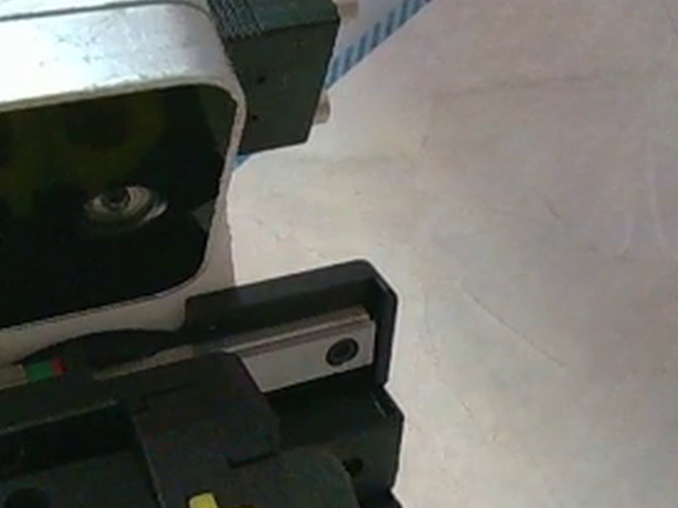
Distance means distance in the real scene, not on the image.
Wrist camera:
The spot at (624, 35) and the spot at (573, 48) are 2.9 cm apart.
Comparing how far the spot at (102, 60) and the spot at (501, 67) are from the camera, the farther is the spot at (501, 67).
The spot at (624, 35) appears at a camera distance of 49.7 cm.
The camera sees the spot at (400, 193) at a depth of 53.3 cm.
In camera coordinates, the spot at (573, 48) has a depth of 51.7 cm.
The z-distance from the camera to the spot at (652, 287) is 39.1 cm.
